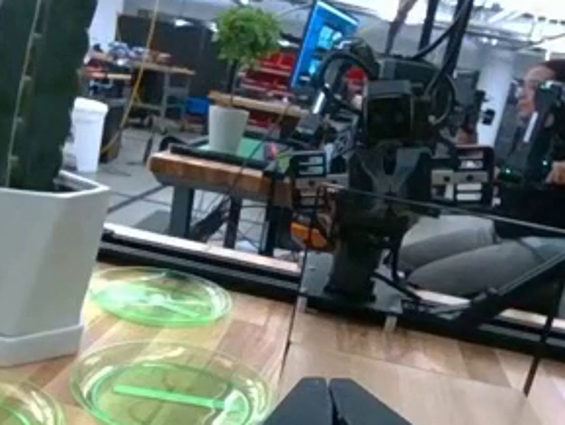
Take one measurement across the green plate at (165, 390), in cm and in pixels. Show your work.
Physical size ≈ 16.1 cm
Edges: (72, 387), (271, 397)
Apparent size = √((271 − 72)² + (397 − 387)²) = 199 px
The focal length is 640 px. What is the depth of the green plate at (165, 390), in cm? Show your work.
Distance = focal length × physical size / apparent size = 640 × 16.1 / 199 = 51.8 cm
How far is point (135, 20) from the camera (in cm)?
448.1
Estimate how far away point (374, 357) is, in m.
0.655
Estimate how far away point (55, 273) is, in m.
0.502
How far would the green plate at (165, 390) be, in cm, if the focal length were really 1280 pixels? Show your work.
Distance = focal length × physical size / apparent size = 1280 × 16.1 / 199 = 103.6 cm
